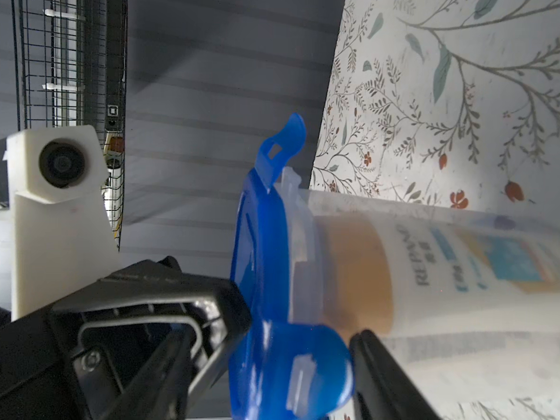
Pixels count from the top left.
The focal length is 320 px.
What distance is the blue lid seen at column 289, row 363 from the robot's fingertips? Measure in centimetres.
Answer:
1.0 centimetres
